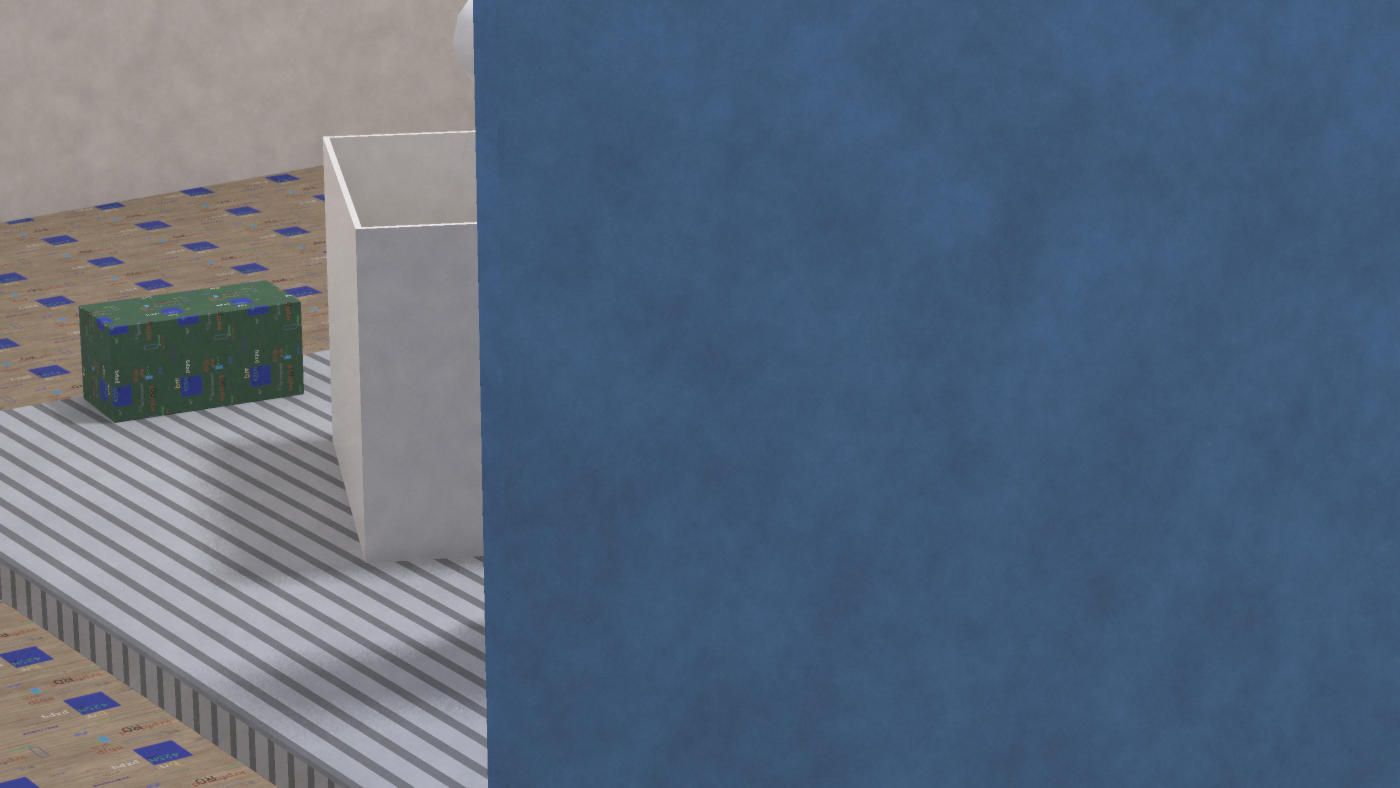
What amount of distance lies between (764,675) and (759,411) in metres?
0.14

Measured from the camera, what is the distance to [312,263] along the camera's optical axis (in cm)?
577.0

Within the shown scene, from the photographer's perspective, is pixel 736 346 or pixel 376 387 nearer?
pixel 736 346

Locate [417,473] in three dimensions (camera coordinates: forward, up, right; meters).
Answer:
(2.225, -0.051, -0.179)

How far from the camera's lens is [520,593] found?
1704mm

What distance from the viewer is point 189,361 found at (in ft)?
8.31

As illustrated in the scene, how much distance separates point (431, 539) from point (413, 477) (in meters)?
0.04

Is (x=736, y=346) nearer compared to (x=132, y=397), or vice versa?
(x=736, y=346)

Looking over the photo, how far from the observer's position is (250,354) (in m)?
2.56

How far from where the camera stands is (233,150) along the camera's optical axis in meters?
6.30

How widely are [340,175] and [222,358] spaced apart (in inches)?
11.37

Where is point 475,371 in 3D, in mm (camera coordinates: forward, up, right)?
(2212, 14, -142)

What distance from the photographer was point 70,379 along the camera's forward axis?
5.14 meters

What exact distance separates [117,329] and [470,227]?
0.42 metres

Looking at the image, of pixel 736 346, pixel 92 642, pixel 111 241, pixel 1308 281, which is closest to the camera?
pixel 736 346

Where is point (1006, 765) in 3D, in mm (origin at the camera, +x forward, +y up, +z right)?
(1927, -204, 169)

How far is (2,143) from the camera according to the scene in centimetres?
599.6

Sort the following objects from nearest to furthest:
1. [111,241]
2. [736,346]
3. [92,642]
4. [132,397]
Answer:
[736,346]
[92,642]
[132,397]
[111,241]

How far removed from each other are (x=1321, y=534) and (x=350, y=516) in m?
0.66

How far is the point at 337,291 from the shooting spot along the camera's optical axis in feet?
7.72

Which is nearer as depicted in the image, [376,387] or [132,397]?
[376,387]

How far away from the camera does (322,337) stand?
17.561ft

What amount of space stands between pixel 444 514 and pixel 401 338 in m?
0.12
